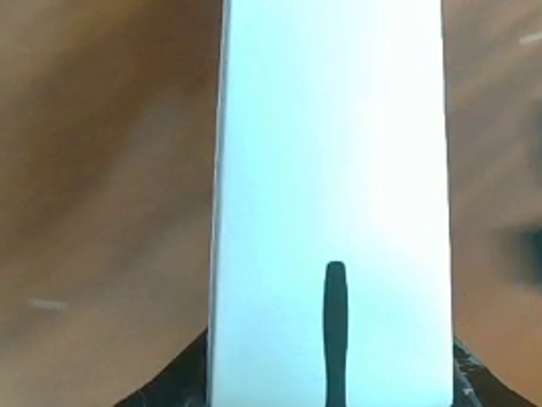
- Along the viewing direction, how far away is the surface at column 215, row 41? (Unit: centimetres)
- I'd say 24.3 centimetres.
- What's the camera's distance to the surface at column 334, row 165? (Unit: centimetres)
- Its depth is about 11.2 centimetres.
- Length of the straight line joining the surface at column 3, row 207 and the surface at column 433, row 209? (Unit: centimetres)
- My estimate is 14.9 centimetres.
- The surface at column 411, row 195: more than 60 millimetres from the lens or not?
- Yes
